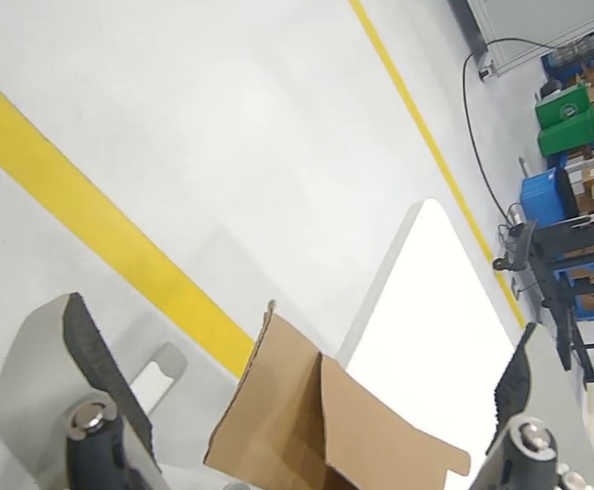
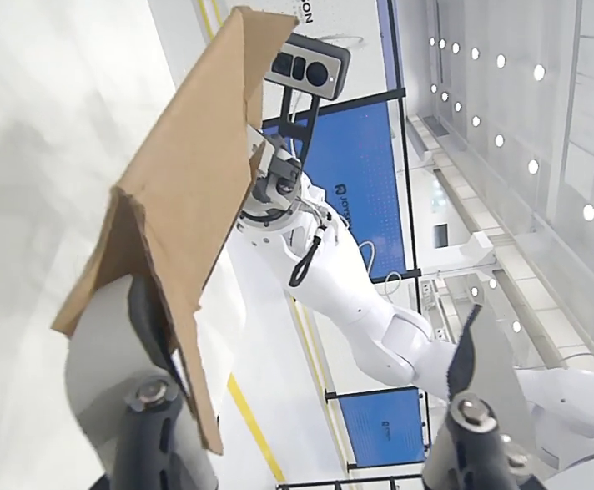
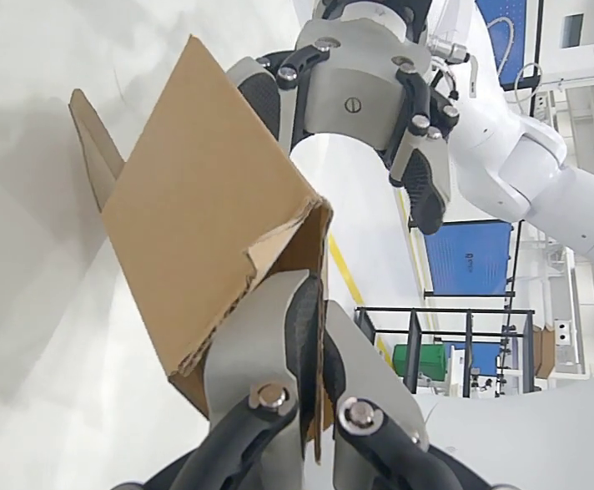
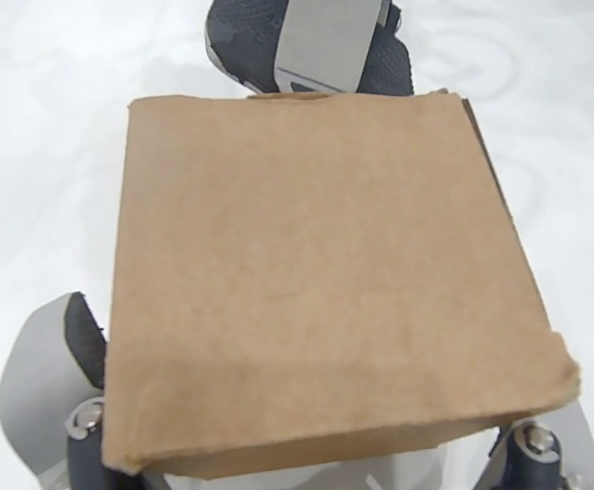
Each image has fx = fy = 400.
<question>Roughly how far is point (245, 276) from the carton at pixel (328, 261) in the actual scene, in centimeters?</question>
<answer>1.6 cm</answer>
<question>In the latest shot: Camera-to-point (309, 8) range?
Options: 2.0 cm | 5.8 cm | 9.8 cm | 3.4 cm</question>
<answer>9.8 cm</answer>
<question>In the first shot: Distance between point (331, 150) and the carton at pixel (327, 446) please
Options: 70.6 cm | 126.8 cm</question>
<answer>126.8 cm</answer>
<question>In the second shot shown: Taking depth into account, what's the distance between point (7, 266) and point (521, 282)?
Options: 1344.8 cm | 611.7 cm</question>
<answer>611.7 cm</answer>
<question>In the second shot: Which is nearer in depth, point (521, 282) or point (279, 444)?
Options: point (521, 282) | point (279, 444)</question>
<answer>point (279, 444)</answer>
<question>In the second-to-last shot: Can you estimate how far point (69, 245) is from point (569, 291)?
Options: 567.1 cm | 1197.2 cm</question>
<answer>567.1 cm</answer>
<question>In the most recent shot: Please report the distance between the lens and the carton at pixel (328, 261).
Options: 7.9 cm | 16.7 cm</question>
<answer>7.9 cm</answer>
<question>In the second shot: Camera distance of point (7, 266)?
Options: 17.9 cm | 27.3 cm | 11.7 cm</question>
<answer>27.3 cm</answer>
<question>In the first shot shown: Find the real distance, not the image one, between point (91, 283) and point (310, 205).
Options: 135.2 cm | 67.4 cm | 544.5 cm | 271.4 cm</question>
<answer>67.4 cm</answer>
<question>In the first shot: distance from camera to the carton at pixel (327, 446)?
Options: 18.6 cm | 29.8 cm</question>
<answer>18.6 cm</answer>
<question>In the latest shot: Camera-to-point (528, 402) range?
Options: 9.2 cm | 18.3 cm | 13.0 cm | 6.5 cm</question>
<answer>6.5 cm</answer>
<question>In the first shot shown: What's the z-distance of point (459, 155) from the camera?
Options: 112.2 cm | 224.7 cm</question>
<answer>224.7 cm</answer>
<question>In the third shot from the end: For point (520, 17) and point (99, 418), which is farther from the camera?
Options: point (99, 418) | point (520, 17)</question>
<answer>point (520, 17)</answer>
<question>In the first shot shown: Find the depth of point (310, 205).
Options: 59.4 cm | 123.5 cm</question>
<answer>123.5 cm</answer>
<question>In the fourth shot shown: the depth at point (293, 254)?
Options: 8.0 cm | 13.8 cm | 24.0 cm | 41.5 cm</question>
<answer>8.0 cm</answer>
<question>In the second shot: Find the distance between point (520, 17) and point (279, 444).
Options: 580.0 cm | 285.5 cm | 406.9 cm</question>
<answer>580.0 cm</answer>
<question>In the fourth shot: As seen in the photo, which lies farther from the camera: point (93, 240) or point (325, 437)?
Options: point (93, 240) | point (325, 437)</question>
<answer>point (93, 240)</answer>
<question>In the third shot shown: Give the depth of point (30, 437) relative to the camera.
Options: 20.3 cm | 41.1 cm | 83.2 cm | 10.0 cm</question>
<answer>20.3 cm</answer>
